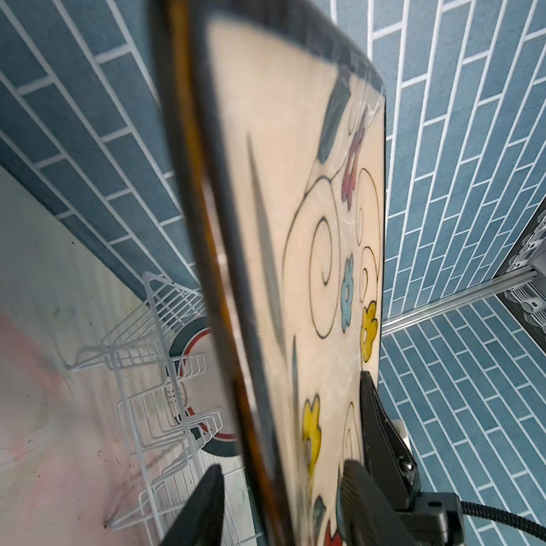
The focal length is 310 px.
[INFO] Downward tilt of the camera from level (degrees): 2°
